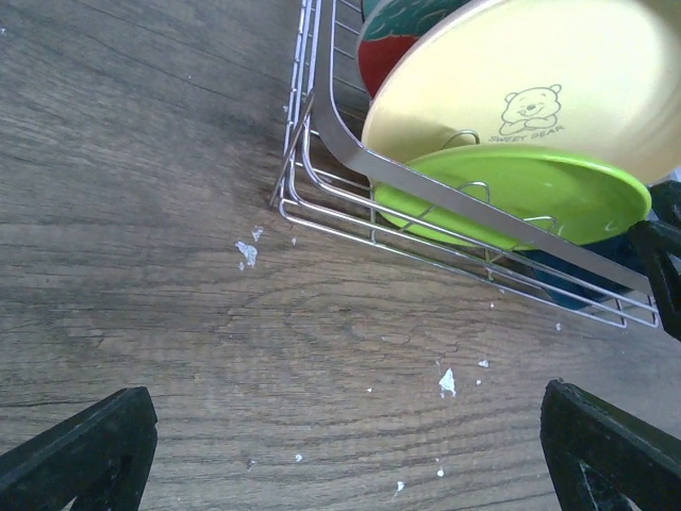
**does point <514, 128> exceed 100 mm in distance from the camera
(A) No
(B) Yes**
(B)

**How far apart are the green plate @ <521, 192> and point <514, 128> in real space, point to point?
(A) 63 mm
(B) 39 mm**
(A)

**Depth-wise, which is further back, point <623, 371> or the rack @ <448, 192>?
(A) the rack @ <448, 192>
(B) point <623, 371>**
(B)

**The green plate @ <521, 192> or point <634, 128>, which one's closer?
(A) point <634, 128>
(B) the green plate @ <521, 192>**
(B)

